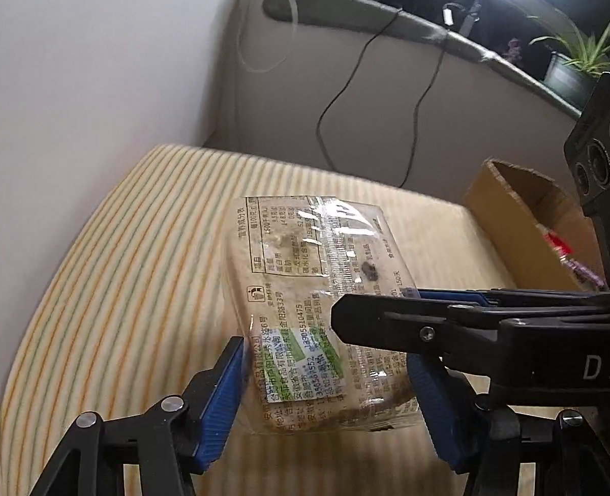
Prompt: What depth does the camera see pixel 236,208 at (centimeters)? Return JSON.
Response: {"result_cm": 13.8}

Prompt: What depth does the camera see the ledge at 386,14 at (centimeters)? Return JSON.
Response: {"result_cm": 42.2}

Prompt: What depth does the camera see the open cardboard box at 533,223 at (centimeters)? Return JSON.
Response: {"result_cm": 23.9}

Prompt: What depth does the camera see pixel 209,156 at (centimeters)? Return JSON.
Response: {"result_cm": 28.4}

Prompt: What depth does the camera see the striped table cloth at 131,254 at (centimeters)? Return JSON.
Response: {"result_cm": 19.2}

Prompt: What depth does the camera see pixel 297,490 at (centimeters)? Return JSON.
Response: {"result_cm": 11.7}

